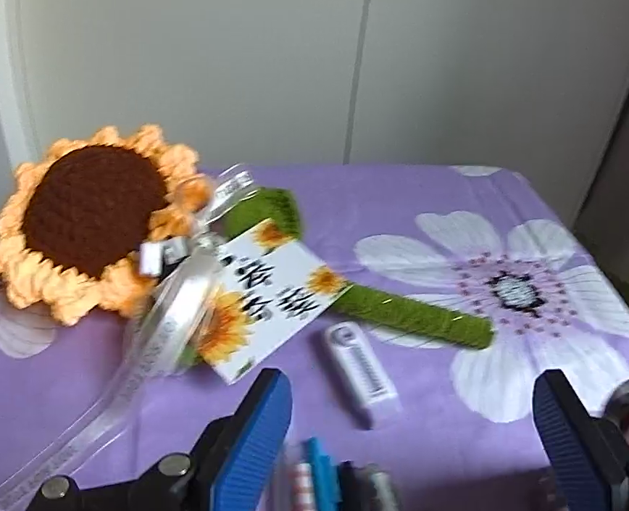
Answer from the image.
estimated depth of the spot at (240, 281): 304 millimeters.
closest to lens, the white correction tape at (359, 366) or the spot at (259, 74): The white correction tape at (359, 366).
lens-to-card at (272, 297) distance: 297 millimeters.
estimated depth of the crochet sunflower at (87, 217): 297 millimeters.
